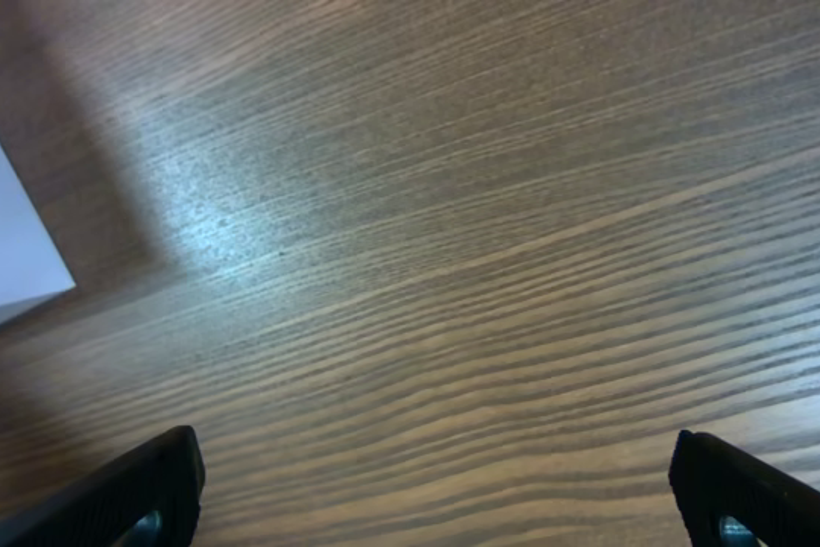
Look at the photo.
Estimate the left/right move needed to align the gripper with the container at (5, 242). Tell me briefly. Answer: Looks like 22.0 cm left.
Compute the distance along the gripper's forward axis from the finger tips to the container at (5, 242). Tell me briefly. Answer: Around 15.2 cm forward.
